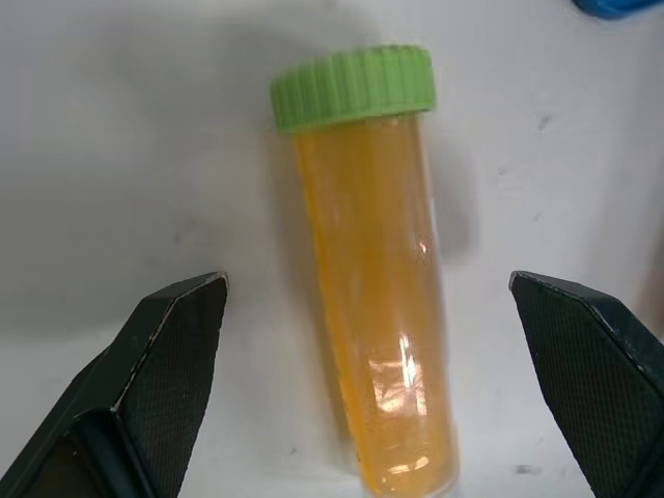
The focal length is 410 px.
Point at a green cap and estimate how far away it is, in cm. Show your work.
Pixel: (344, 87)
Opposite edges: (272, 99), (432, 73)
Span in the image = √((432 - 272)² + (99 - 73)²) = 162 px
Actual span ≈ 3.4 cm
Depth = focal length × actual span / span in the image = 410 × 3.4 / 162 = 8.6 cm
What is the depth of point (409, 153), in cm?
9.0
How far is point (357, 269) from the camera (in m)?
0.09
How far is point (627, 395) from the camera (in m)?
0.06
